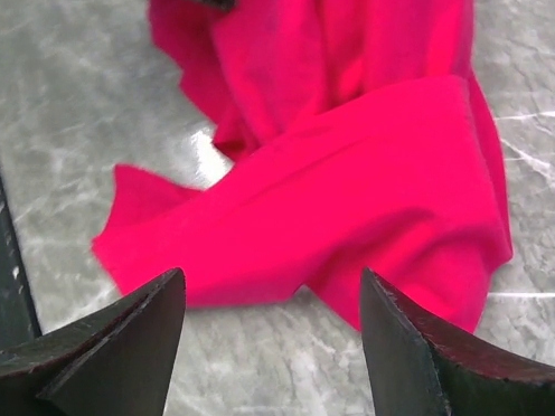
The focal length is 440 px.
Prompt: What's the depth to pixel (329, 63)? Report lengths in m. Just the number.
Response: 0.209

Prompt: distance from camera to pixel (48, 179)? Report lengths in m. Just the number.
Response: 0.331

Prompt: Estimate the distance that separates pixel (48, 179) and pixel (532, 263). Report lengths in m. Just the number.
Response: 0.332

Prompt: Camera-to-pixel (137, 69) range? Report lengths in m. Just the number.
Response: 0.327

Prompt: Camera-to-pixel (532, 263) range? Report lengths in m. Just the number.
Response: 0.248

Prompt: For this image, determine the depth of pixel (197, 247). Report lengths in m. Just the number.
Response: 0.244

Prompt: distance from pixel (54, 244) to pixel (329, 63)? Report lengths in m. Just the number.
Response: 0.239

